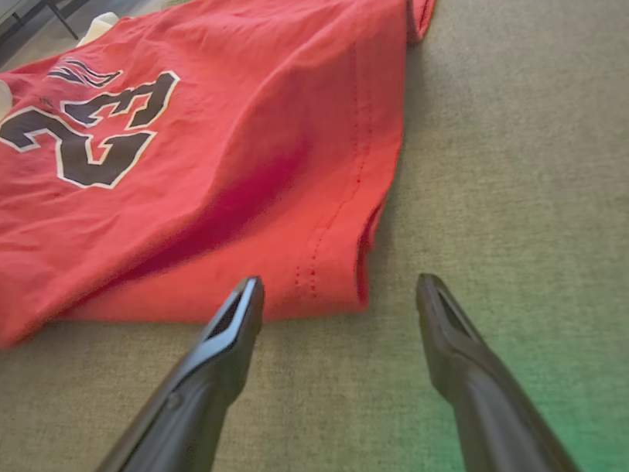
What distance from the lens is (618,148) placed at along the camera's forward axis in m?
0.13

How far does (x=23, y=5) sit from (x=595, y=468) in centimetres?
299.0

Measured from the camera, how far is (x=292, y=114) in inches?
5.82

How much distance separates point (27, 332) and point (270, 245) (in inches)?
3.95

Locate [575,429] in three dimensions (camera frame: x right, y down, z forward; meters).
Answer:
(0.066, 0.049, 0.095)

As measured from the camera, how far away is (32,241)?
6.50 inches

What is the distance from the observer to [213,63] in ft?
0.75

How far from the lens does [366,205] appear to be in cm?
13.6

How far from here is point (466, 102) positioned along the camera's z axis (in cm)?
16.2

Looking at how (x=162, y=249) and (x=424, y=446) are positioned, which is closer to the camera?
(x=424, y=446)

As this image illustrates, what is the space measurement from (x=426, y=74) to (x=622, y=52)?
81 millimetres

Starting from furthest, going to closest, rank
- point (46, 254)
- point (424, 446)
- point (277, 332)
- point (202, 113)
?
point (202, 113)
point (46, 254)
point (277, 332)
point (424, 446)

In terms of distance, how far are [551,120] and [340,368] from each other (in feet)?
0.40

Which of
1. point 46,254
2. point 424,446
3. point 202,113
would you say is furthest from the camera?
point 202,113

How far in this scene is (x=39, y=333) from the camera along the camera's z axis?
0.560 feet

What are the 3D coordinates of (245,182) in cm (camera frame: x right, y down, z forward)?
(-2.6, -2.0, 14.9)

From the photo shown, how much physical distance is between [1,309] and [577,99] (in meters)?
0.24

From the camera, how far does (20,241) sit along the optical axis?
0.543 ft

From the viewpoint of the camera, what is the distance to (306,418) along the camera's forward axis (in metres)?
0.12

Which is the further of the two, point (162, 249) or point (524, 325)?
point (162, 249)

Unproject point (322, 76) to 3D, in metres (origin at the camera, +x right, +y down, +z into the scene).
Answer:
(0.003, -0.061, 0.147)

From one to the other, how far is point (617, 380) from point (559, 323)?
0.062ft

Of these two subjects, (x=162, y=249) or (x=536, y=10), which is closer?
(x=162, y=249)
